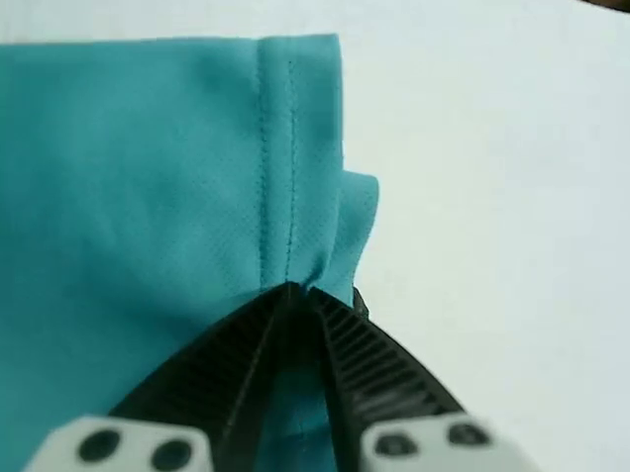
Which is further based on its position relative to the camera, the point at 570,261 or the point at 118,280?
the point at 570,261

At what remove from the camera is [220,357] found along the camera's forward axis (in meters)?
0.100

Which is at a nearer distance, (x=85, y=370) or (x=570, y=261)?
(x=85, y=370)

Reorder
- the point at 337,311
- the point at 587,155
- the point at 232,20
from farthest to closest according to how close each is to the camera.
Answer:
the point at 587,155
the point at 232,20
the point at 337,311

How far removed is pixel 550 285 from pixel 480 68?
0.400 ft

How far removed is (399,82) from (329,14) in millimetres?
48

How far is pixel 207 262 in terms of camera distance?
0.137 m

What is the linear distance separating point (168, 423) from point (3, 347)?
82 mm

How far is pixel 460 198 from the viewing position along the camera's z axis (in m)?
0.221

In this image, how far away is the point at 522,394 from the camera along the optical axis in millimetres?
206

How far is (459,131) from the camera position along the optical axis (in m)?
0.230

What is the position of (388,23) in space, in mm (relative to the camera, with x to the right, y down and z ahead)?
(38, -110, 231)

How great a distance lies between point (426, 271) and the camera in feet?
0.677

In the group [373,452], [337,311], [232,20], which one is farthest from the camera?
[232,20]

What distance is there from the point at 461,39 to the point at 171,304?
209mm

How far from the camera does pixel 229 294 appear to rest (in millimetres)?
138

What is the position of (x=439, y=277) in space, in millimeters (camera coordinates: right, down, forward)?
(58, 19, 208)

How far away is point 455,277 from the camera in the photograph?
210mm

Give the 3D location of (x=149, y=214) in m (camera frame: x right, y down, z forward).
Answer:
(-0.051, -0.007, 0.138)

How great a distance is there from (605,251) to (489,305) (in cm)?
8.6

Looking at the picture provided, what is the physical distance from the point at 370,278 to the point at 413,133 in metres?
0.078

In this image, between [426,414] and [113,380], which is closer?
[426,414]

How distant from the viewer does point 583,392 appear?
21.8 cm
